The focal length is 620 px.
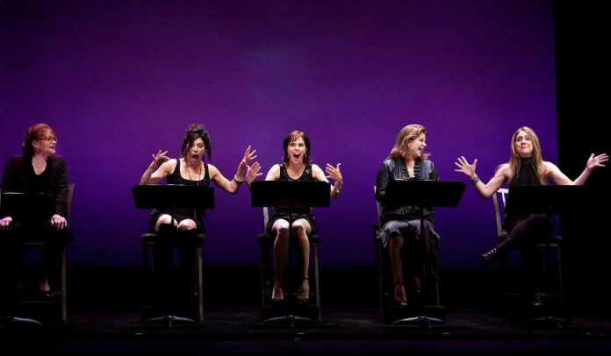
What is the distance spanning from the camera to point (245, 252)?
5.31 m

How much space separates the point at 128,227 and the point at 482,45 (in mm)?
3469

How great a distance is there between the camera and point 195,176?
4.62 m

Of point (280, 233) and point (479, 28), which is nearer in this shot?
point (280, 233)

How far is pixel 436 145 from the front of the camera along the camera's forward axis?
538 cm

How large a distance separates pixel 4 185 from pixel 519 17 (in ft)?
14.5

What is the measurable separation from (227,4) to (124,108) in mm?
1288

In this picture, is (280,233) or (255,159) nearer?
(280,233)

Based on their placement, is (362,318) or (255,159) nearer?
(362,318)

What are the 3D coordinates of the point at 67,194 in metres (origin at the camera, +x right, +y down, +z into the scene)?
(-1.74, 0.12, 4.49)

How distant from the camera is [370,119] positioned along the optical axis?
17.7ft

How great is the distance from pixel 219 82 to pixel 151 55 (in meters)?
0.63

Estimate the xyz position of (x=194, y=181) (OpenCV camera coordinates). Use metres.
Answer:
(-0.82, 0.03, 4.55)

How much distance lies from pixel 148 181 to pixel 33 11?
2047 mm

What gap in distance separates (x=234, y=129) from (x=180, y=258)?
57.6 inches

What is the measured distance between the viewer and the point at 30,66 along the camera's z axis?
5.29 metres

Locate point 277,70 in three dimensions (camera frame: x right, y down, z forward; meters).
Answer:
(-0.24, -0.95, 5.43)

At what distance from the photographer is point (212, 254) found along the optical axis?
5.30 metres

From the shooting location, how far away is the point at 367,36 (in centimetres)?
545

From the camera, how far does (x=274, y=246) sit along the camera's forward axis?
4.24m

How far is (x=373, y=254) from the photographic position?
5.36 meters
